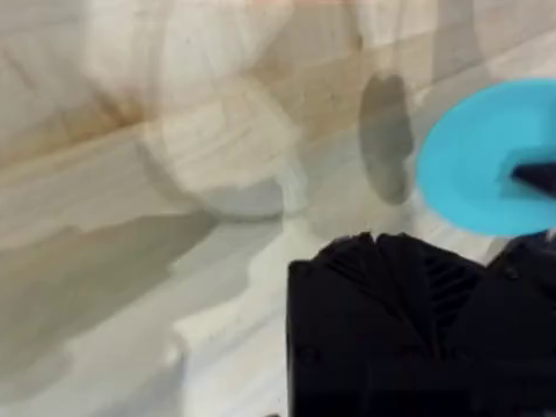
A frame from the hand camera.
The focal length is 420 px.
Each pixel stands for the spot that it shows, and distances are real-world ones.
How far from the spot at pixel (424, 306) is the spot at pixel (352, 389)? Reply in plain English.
roughly 0.044 m

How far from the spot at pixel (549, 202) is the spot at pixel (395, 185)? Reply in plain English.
roughly 0.083 m

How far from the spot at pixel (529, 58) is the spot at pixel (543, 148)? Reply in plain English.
roughly 0.242 m

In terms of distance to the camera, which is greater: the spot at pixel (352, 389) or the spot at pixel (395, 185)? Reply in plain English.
The spot at pixel (395, 185).

